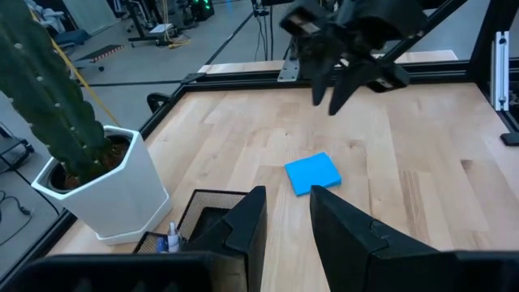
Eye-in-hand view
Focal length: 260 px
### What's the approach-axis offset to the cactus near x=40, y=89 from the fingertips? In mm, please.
178

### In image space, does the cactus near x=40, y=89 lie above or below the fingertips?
above

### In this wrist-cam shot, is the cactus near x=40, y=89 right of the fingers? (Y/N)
N

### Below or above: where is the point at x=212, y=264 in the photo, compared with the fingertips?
below

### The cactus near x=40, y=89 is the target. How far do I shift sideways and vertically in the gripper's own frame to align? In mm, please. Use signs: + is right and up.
-241, 21

